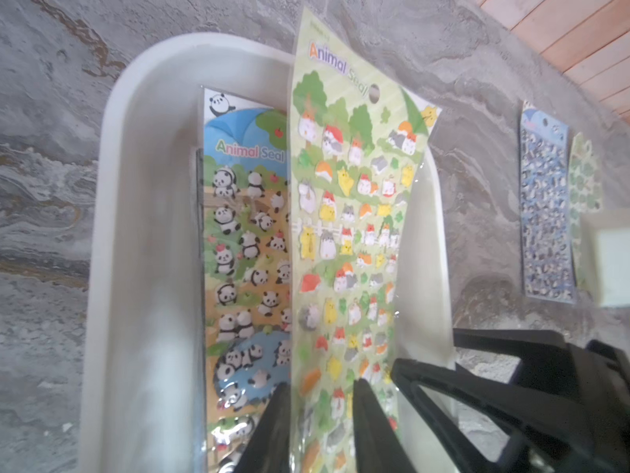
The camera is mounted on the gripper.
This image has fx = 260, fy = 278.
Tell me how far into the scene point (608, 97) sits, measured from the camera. I'd estimate 17.3 in.
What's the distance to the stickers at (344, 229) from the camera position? About 5.5 in.
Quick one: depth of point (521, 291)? The depth is 10.8 in.
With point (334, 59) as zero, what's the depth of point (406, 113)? by 1.2 in
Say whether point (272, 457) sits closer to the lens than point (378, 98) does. Yes
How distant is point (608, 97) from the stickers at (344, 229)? I'd say 24.2 in.
